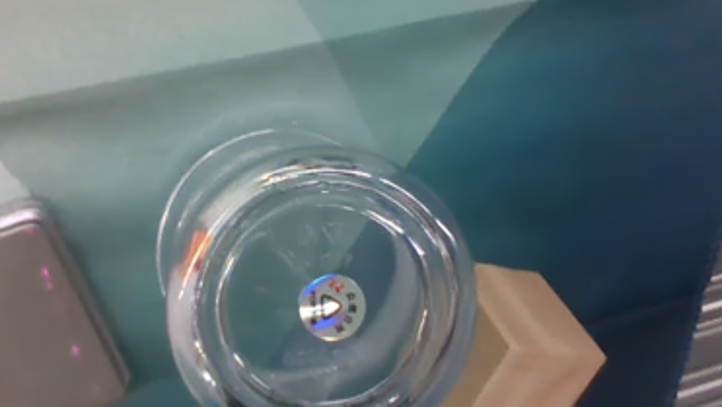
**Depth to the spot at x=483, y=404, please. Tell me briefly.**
39.3cm.

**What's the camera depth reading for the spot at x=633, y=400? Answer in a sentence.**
Its depth is about 55.8cm.

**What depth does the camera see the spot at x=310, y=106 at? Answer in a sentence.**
Its depth is about 34.0cm.

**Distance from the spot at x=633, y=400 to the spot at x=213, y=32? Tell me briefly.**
Around 38.3cm.

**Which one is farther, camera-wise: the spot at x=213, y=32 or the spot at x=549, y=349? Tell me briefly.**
Looks like the spot at x=549, y=349.

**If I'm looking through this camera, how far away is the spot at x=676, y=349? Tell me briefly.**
Close to 54.2cm.

